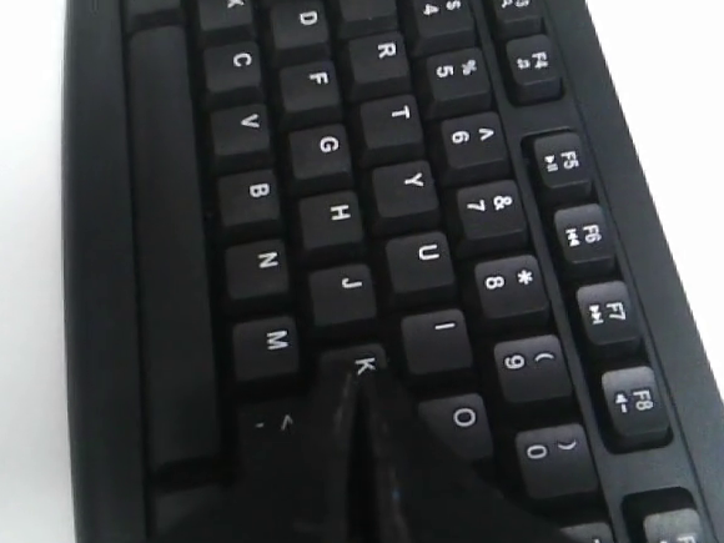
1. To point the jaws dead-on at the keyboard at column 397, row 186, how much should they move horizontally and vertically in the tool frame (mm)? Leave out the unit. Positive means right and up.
(10, 42)
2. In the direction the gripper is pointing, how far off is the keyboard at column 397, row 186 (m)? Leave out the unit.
0.046
